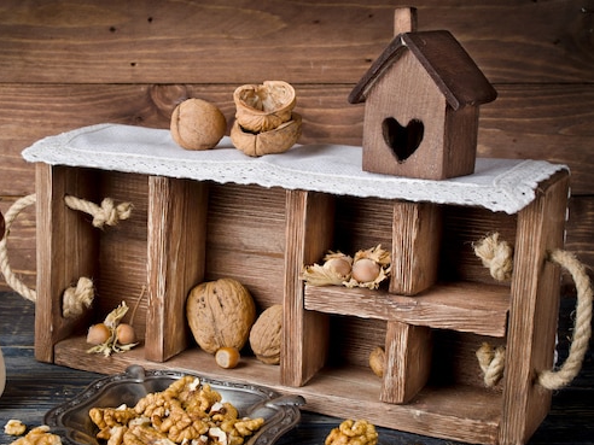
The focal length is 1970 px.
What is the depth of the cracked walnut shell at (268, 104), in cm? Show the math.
Endpoints: (232, 98), (296, 98)
Real span ≈ 4.2 cm
Span in pixels = 296 − 232 = 64 px
Depth = focal length × real span / span in pixels = 1970 × 4.2 / 64 = 129.3 cm
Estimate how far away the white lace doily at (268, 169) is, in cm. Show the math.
Endpoints: (31, 145), (536, 190)
Real span ≈ 32.6 cm
Span in pixels = √((536 − 31)² + (190 − 145)²) = 507 px
Depth = focal length × real span / span in pixels = 1970 × 32.6 / 507 = 126.7 cm
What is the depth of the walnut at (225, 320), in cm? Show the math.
Endpoints: (213, 280), (213, 354)
Real span ≈ 5.0 cm
Span in pixels = 354 − 280 = 74 px
Depth = focal length × real span / span in pixels = 1970 × 5.0 / 74 = 133.1 cm
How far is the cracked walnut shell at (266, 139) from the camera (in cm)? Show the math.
Endpoints: (230, 138), (301, 132)
Real span ≈ 4.7 cm
Span in pixels = √((301 − 230)² + (138 − 132)²) = 71 px
Depth = focal length × real span / span in pixels = 1970 × 4.7 / 71 = 130.4 cm
